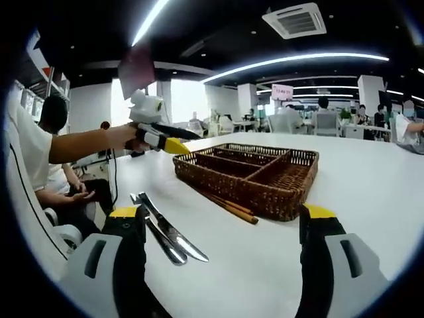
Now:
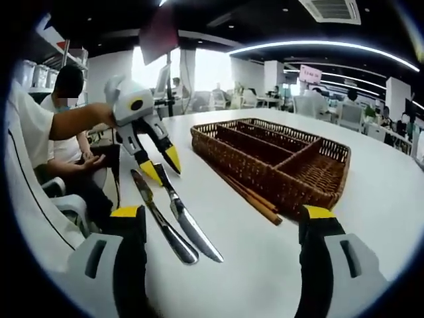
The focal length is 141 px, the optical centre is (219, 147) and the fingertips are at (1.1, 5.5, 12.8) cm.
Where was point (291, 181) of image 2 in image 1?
[259, 187]
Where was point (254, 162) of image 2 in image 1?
[228, 178]
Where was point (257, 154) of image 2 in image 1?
[232, 173]
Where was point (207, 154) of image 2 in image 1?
[189, 178]
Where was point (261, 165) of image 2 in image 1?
[233, 179]
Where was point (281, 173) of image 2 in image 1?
[250, 183]
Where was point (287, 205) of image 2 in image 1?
[261, 208]
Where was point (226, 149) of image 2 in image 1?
[204, 172]
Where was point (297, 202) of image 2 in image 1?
[267, 203]
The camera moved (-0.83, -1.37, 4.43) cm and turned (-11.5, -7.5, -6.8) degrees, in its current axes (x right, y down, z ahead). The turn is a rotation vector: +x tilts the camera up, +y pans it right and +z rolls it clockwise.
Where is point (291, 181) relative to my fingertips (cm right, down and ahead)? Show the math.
Match in image 1: (259, 187)
Lens distortion: too large to triangulate
Depth ≈ 14.7 cm
Right of the camera ≈ 8.5 cm
Down from the camera ≈ 3.9 cm
From the fingertips = (right, down, depth) - fingertips = (8.5, 3.9, 14.7) - (1.1, 5.5, 12.8) = (7.4, -1.6, 1.9) cm
Is that point where the fingertips would close? no
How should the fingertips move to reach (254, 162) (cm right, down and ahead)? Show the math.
Match in image 1: (228, 178)
Lens distortion: small
Without the rotation = (228, 178) rotated by (11.5, 7.5, 6.8) degrees = (244, 151)
Disparity in y = 151 - 162 = -11 px
Pixels from centre = 151 - 147 = 4 px
Depth = (focal length · move down - pixels from centre · move ahead) / disparity = (141 · (-1.37) - 4 · 4.43) / (-11) = (-193.17 - 17.72) / (-11) = -210.89 / (-11) = 19.2 cm
Right of the camera = (x - centre x) · depth / focal length = (254 - 219) · 19.2 / 141 = 4.8 cm
Down from the camera = (y - centre y) · depth / focal length = (162 - 147) · 19.2 / 141 = 2.0 cm
From the fingertips = (right, down, depth) - fingertips = (4.8, 2.0, 19.2) - (1.1, 5.5, 12.8) = (3.7, -3.5, 6.4) cm
Is that point where the fingertips would close? no
